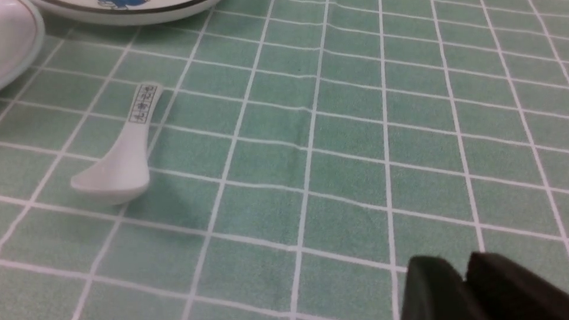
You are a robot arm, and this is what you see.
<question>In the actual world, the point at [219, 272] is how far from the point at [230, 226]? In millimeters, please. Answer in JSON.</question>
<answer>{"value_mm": 30}</answer>
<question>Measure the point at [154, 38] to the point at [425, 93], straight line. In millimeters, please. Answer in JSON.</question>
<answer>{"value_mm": 209}</answer>
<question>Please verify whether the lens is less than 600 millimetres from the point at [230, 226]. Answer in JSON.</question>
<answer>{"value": true}</answer>
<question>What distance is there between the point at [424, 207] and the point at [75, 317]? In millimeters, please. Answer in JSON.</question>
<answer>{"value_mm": 193}</answer>
